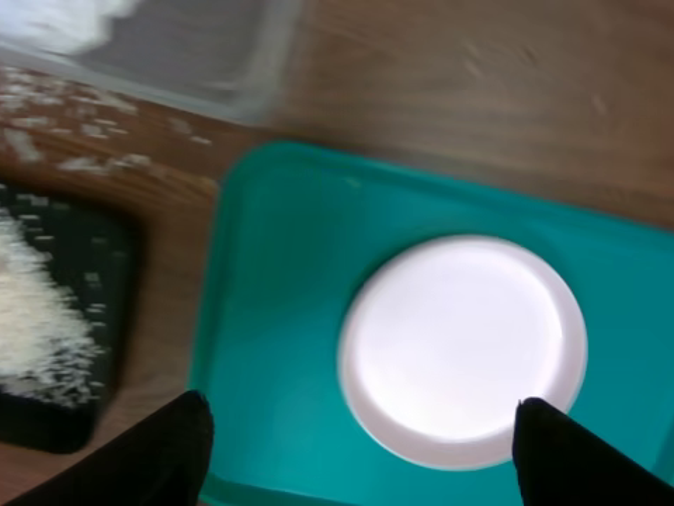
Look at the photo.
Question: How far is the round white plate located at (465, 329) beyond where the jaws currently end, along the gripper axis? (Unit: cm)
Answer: 22.4 cm.

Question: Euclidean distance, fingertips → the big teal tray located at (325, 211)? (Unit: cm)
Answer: 25.0 cm.

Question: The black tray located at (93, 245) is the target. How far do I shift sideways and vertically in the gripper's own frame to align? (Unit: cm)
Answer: Left by 20.3 cm and down by 6.9 cm.

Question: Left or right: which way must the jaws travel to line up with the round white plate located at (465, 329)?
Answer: Right.

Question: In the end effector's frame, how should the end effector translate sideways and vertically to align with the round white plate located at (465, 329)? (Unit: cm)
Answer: Right by 7.7 cm and down by 13.6 cm.

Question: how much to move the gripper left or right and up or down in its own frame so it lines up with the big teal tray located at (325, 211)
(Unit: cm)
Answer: Left by 3.1 cm and down by 4.6 cm.

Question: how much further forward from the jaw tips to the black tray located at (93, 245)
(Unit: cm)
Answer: 23.3 cm.

